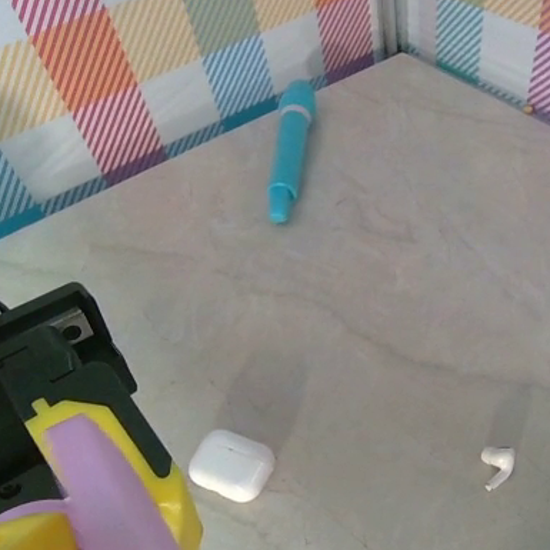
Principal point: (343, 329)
[request] Please determine the vector pointing from the gripper's fingertips to the white earbud, with components in centimeters along the camera axes (x right, y down, z forward).
[reply] [10.6, 5.9, 29.6]
